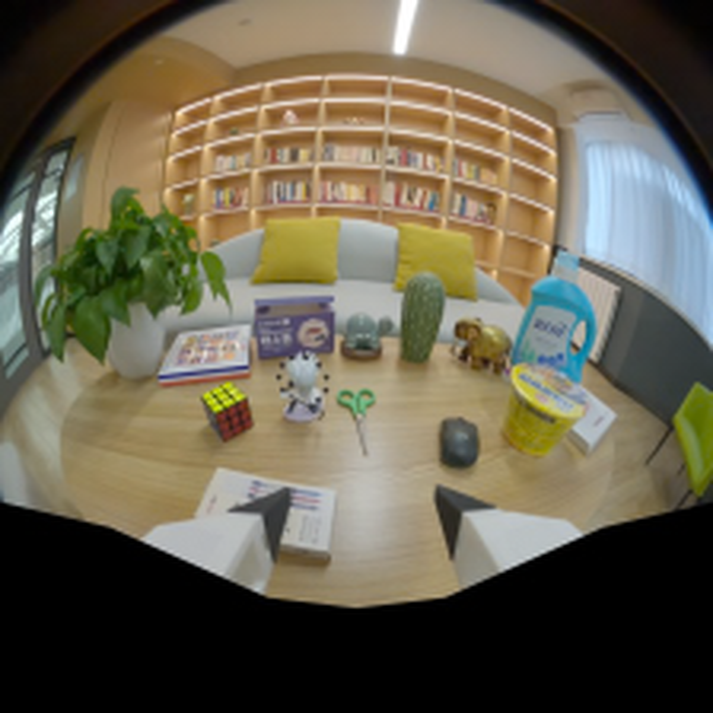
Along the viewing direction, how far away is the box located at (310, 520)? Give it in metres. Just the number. 0.233
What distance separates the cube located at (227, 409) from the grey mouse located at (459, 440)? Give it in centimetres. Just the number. 30.7
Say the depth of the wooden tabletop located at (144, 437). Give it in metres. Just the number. 0.320
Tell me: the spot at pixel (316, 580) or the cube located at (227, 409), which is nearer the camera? spot at pixel (316, 580)
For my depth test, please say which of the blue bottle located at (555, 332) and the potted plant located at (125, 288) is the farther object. blue bottle
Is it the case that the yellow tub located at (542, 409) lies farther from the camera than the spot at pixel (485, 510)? yes
